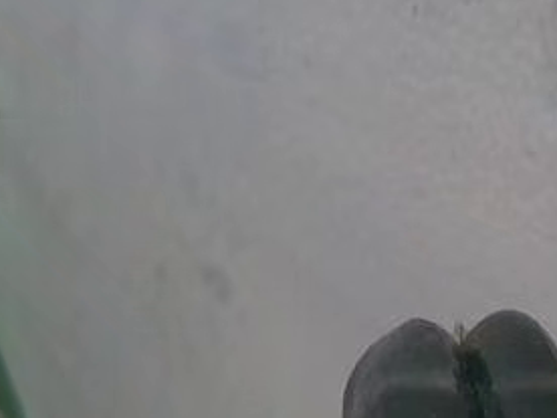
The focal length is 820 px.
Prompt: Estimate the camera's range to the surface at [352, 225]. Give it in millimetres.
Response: 266

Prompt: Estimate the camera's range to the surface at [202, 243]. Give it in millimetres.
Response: 384

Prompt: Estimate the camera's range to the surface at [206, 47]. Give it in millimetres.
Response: 331

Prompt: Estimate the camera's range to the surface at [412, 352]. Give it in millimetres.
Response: 82

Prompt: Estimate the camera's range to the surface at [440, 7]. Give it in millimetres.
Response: 207

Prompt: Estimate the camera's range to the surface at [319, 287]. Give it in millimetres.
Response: 295

